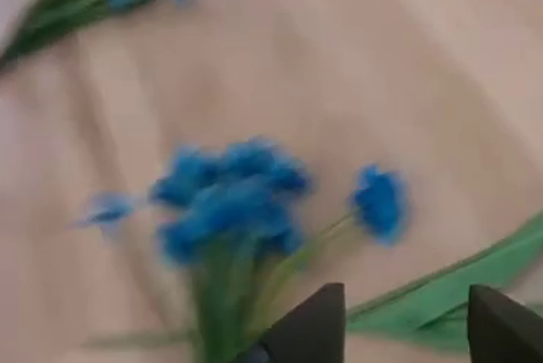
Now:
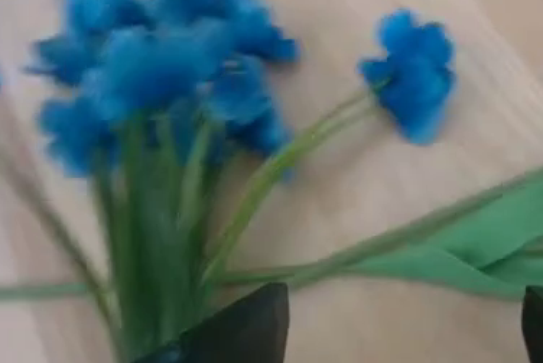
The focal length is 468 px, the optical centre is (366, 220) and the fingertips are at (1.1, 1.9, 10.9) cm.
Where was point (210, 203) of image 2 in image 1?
[254, 283]
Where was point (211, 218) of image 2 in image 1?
[254, 294]
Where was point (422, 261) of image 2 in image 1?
[382, 323]
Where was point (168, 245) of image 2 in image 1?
[229, 310]
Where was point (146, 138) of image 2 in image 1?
[215, 246]
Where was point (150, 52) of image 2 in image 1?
[222, 200]
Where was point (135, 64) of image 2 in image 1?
[213, 207]
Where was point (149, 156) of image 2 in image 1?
[219, 257]
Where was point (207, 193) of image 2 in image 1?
[253, 277]
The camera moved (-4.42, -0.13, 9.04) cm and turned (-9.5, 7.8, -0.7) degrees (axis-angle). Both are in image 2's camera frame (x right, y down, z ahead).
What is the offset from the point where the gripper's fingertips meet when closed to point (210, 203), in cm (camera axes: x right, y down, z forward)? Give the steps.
Match in image 1: (254, 283)
Lens distortion: small
Corrected for the turn = (254, 283) rotated by (9.5, -7.8, 0.7) degrees = (185, 204)
Shift in x = 185 - 210 = -25 px
Pixels from centre = 185 - 366 = -181 px
Depth = (focal length * move right - pixels from centre * move ahead) / shift = (468 * (-4.42) - (-181) * 9.04) / (-25) = (-2068.56 - (-1636.24)) / (-25) = -432.32 / (-25) = 17.3 cm
Right of the camera = (x - centre x) * depth / focal length = (210 - 366) * 17.3 / 468 = -5.8 cm
Down from the camera = (y - centre y) * depth / focal length = (203 - 220) * 17.3 / 468 = -0.6 cm
Offset = (right, down, depth) - fingertips = (-5.8, -0.6, 17.3) - (1.1, 1.9, 10.9) = (-6.9, -2.5, 6.4) cm
Between the fingers? no
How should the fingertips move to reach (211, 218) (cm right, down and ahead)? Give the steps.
Match in image 1: (254, 294)
Lens distortion: small
Corrected for the turn = (254, 294) rotated by (9.5, -7.8, 0.7) degrees = (185, 215)
Shift in x = 185 - 211 = -26 px
Pixels from centre = 185 - 366 = -181 px
Depth = (focal length * move right - pixels from centre * move ahead) / shift = (468 * (-4.42) - (-181) * 9.04) / (-26) = (-2068.56 - (-1636.24)) / (-26) = -432.32 / (-26) = 16.6 cm
Right of the camera = (x - centre x) * depth / focal length = (211 - 366) * 16.6 / 468 = -5.5 cm
Down from the camera = (y - centre y) * depth / focal length = (218 - 220) * 16.6 / 468 = -0.1 cm
Offset = (right, down, depth) - fingertips = (-5.5, -0.1, 16.6) - (1.1, 1.9, 10.9) = (-6.6, -2.0, 5.7) cm
Between the fingers? no
